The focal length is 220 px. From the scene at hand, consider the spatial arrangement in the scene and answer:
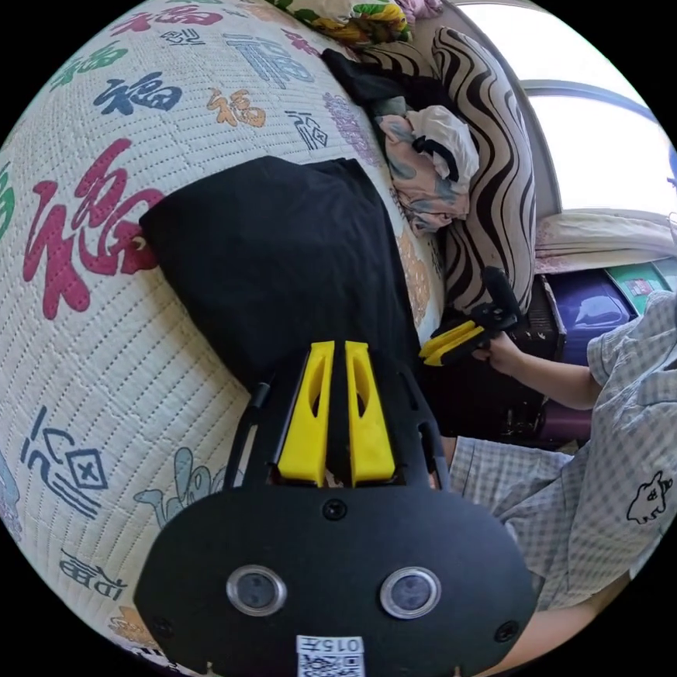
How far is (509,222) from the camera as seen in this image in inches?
16.19

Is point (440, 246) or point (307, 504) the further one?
point (440, 246)

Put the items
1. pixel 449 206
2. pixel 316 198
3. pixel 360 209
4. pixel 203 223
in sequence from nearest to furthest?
pixel 203 223 → pixel 316 198 → pixel 360 209 → pixel 449 206

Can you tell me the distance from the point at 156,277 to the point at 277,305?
9.3cm

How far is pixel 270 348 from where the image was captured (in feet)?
0.523

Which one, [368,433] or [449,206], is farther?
[449,206]

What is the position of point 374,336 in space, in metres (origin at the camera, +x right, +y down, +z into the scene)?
(0.041, -0.002, 0.248)

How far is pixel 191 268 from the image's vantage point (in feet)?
0.390

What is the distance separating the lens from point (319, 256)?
18.5 cm

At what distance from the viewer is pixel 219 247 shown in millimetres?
126

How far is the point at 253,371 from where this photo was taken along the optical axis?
151 millimetres

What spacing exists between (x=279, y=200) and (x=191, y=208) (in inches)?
2.90

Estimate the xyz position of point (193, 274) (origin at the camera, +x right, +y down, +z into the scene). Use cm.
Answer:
(-9.5, -4.2, 12.0)

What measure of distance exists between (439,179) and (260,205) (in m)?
0.451

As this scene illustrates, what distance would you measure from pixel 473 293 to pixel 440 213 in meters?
0.235

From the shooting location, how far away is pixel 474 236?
0.472m

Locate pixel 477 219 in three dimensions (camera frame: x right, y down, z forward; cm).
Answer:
(36.1, -31.2, 44.8)

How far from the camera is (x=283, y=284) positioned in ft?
0.538

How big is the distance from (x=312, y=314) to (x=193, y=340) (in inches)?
3.88

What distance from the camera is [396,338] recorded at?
296 mm

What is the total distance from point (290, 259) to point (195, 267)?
0.239 ft

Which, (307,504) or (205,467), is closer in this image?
(307,504)

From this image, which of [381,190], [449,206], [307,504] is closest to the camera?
[307,504]
